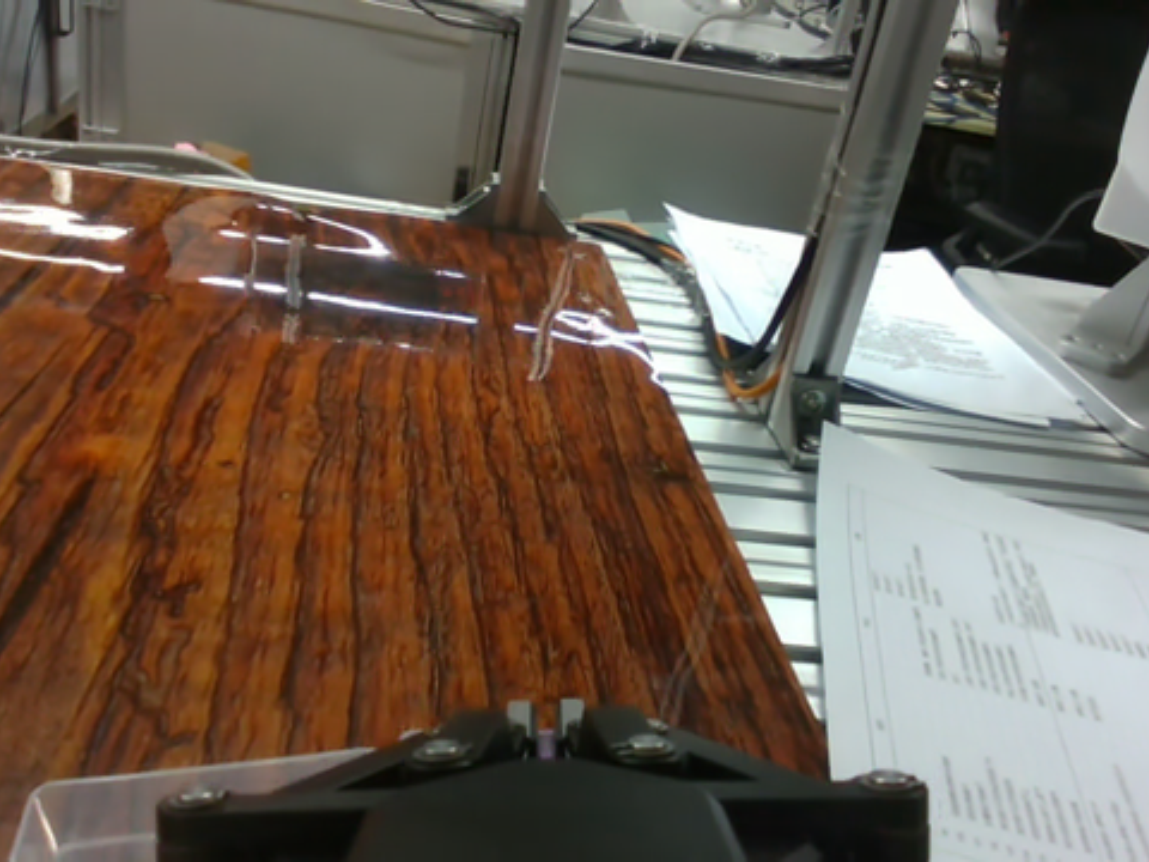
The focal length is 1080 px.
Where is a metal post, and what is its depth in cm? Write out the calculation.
Position in the image: (870, 171)
Endpoints: (822, 216), (887, 235)
Apparent span = sqrt((887 - 822)^2 + (235 - 216)^2) = 68 px
Physical span: about 3.2 cm
Depth = focal length * physical span / apparent span = 1080 * 3.2 / 68 = 50.8 cm
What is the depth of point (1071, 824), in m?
0.353
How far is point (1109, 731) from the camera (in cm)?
39.9
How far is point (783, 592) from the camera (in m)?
0.442
